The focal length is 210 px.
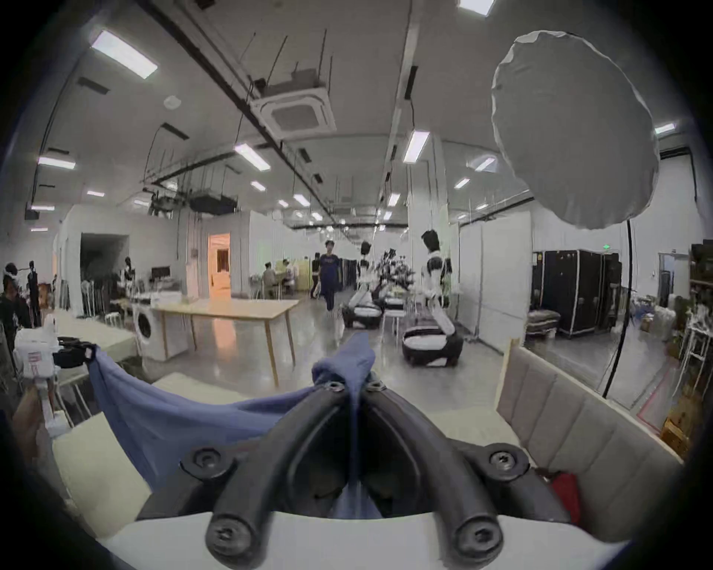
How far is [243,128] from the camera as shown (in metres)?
3.804

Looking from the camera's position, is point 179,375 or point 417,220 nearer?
point 179,375

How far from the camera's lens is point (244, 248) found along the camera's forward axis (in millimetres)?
6425

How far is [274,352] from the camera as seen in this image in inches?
106.91

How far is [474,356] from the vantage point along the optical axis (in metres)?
2.355

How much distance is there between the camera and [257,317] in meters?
1.649

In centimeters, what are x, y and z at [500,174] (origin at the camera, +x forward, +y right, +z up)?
(619.6, 555.3, 429.1)

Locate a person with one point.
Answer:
[329,274]

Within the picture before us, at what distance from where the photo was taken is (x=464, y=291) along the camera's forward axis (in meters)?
3.343

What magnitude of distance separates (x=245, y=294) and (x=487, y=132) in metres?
9.235

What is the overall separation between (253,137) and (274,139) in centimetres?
160.8

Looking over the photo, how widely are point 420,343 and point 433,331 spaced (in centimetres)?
28.8

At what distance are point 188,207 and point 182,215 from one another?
0.399 meters

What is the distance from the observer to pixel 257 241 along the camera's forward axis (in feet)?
22.408

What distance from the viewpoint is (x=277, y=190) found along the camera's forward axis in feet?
25.638

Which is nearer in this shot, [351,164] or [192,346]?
[192,346]

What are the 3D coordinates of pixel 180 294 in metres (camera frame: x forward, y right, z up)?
(2.213, -2.392, -0.125)
